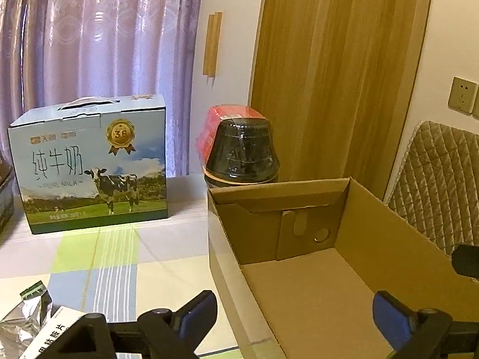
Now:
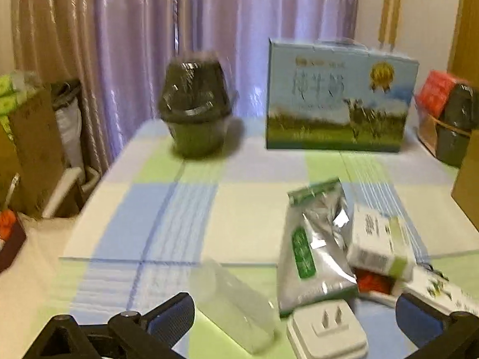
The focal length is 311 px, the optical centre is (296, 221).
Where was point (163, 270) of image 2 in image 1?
out of view
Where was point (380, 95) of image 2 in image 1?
[124, 158]
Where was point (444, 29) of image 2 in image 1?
[248, 51]
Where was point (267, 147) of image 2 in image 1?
[32, 232]
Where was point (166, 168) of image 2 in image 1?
out of view
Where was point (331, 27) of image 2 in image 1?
[168, 63]
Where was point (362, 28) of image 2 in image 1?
[197, 60]
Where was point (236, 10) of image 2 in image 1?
[76, 57]
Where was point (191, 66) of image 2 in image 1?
out of view
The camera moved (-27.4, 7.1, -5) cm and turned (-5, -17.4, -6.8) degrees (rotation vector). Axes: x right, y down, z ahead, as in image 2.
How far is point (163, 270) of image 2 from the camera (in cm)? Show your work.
In image 1: out of view, so can't triangulate
Depth by eye ≈ 33.5 cm
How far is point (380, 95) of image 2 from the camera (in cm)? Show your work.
In image 1: (124, 158)
Lens distortion: too large to triangulate
Depth by eye ≈ 53.0 cm
